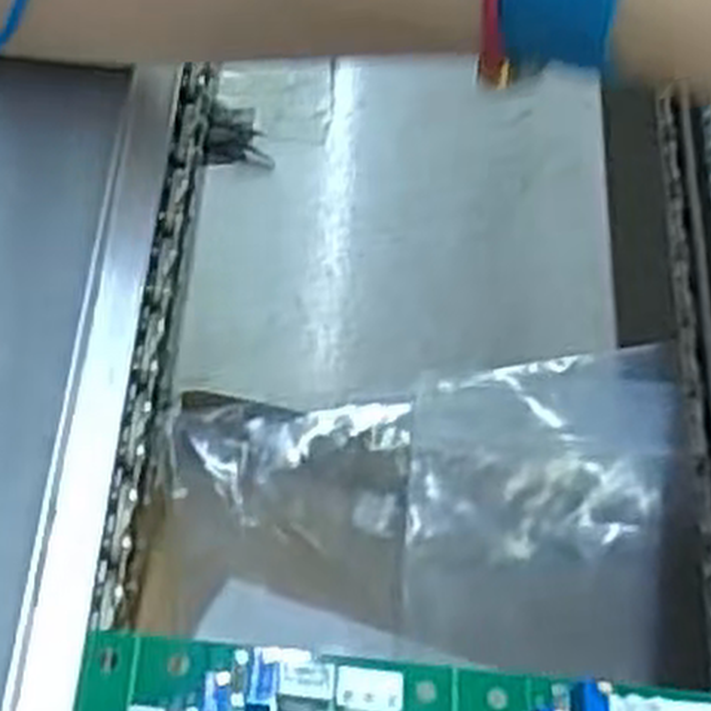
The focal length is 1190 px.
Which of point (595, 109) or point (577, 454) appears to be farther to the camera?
point (595, 109)

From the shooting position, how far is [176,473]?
0.324m

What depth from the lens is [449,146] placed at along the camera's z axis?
0.414 m

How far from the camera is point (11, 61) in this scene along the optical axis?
257mm

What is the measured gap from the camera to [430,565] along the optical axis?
33.7cm

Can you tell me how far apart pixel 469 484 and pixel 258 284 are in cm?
9.7

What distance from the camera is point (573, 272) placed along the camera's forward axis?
38.9 centimetres

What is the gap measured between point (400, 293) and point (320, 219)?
37 millimetres

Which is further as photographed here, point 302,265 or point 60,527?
point 302,265

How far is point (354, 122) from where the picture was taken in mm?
411

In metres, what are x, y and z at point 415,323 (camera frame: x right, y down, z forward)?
(0.019, -0.011, 0.381)

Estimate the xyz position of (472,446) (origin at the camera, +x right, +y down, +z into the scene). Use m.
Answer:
(0.031, 0.023, 0.328)

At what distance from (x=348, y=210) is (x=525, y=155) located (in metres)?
0.067

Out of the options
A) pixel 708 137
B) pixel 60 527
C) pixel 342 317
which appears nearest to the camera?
pixel 60 527

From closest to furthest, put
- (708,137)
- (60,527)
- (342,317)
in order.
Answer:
(60,527) → (708,137) → (342,317)

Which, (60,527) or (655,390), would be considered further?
(655,390)

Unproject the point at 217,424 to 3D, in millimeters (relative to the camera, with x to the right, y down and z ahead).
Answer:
(-37, 18, 324)

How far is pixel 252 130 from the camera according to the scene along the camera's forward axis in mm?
406

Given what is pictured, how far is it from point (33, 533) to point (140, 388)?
0.141 ft

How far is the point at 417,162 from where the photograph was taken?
409 millimetres

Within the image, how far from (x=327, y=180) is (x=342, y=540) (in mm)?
127

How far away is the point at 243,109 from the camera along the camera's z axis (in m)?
0.409

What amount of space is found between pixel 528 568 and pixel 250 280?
121 mm
